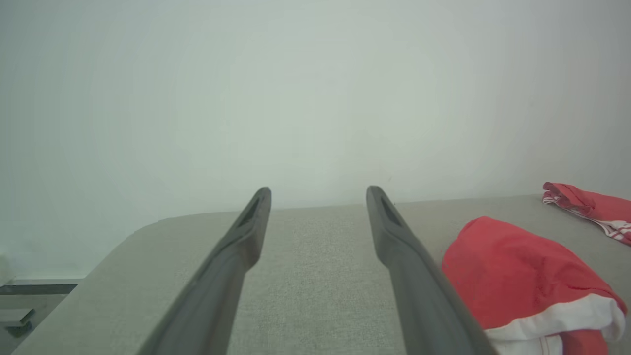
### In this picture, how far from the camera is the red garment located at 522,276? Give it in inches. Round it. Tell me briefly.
About 9 inches from the camera.

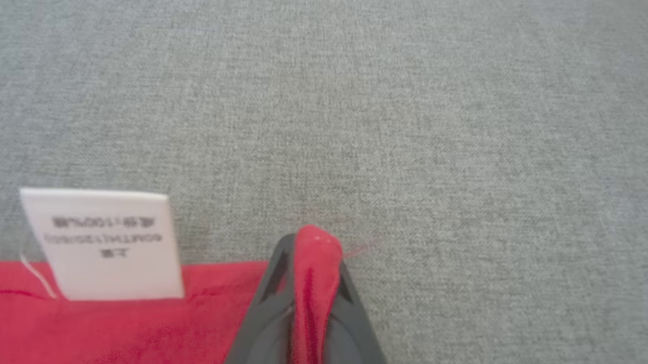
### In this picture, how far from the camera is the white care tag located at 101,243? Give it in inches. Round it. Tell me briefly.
About 3 inches from the camera.

